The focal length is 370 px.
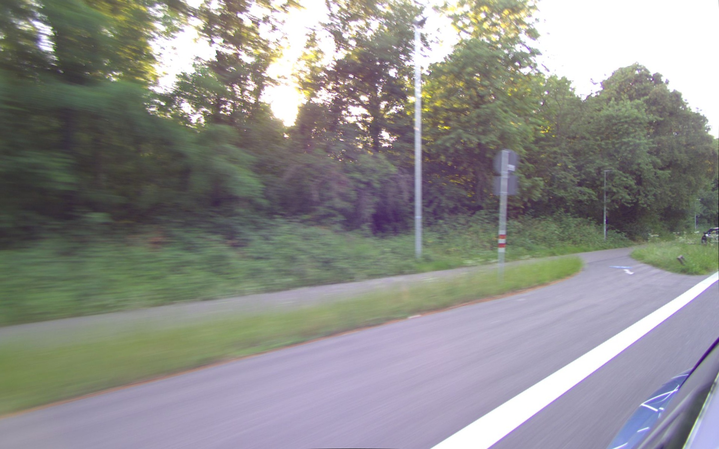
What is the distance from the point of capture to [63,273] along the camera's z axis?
7.17 meters

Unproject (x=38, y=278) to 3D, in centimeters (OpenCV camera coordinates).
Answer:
(-575, 103, 677)

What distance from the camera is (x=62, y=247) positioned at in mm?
8848

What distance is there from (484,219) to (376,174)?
308 inches

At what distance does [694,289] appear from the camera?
8562mm

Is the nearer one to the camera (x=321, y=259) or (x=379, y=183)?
(x=321, y=259)

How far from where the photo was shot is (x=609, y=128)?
27.6m

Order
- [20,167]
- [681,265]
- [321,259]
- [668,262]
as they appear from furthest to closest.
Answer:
[668,262]
[681,265]
[321,259]
[20,167]

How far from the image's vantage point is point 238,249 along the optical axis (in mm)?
10531

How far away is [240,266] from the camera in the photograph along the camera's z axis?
915cm

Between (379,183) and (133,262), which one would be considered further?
(379,183)

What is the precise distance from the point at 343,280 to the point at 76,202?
813 cm

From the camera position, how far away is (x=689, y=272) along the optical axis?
1155 centimetres

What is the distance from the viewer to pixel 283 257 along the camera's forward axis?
392 inches

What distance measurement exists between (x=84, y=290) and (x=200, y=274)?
2.05m

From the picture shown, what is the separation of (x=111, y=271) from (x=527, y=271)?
9543 mm

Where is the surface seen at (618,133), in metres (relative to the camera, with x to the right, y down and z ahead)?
(19.10, -6.09, 26.89)

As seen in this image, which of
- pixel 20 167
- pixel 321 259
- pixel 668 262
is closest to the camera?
pixel 20 167

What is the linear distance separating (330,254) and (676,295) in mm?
8157

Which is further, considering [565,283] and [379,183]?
[379,183]

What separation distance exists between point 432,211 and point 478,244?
3.95 meters

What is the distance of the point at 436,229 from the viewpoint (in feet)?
60.8

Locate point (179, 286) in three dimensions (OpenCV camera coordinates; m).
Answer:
(-3.57, 1.30, 7.57)
